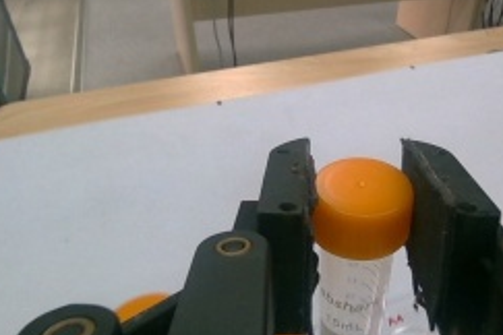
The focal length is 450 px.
Tell me how wide the orange cap at (363, 187) is. Tell me briefly.
Answer:
20 millimeters, roughly.
How far is the orange cap at (363, 187) from me, looking through this camera? Tell me briefly.
Answer:
98 millimeters or so.
